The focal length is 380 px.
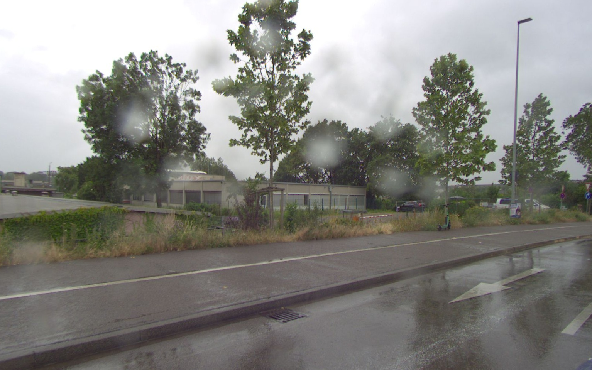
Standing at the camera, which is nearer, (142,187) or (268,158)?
(268,158)

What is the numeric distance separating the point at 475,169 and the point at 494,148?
5.33ft

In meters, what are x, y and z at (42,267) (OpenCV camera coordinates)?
(-4.37, 1.37, 6.19)

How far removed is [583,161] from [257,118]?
201ft

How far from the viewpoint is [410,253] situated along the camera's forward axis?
10.1 meters

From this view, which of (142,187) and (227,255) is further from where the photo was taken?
(142,187)

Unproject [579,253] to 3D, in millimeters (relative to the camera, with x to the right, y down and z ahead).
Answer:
(8517, 2011, 12361)

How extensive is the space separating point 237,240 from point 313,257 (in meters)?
2.46

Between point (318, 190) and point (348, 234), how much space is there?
45.5m

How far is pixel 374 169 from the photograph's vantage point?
209ft

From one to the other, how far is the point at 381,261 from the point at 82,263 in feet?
20.3

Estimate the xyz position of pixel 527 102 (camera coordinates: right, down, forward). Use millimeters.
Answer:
(16430, -5641, 29236)

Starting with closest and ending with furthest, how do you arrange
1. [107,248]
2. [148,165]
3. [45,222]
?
[107,248], [45,222], [148,165]

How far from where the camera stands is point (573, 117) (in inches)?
2056

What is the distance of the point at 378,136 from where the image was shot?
2553 inches

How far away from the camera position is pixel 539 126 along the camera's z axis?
29.4 metres

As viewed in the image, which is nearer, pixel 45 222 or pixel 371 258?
pixel 371 258

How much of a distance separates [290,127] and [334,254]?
5.31 meters

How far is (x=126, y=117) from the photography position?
101 feet

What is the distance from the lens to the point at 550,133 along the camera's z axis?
2890 cm

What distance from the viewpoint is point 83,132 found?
110 ft

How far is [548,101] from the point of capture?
2888 cm

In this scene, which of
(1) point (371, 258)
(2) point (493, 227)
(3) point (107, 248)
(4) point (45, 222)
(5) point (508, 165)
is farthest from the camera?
(5) point (508, 165)
